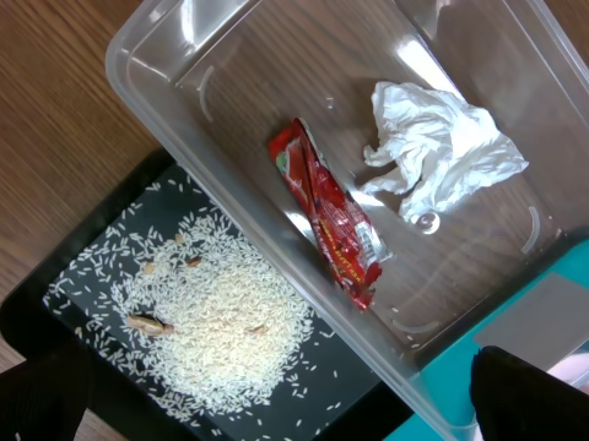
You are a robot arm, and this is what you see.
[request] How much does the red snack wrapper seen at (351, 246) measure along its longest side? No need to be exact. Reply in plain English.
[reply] The longest measurement of the red snack wrapper seen at (351, 246) is around 13 centimetres.
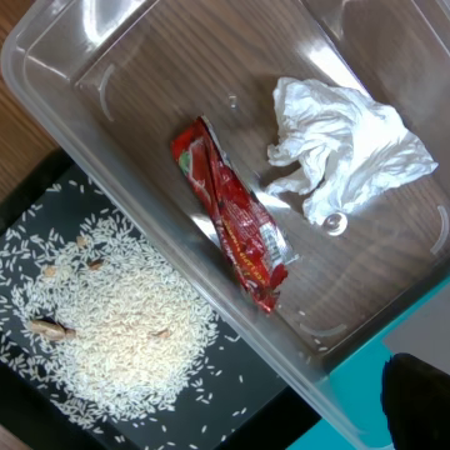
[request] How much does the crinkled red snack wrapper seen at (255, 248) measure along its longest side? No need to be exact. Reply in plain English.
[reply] The longest measurement of the crinkled red snack wrapper seen at (255, 248) is around 13 centimetres.
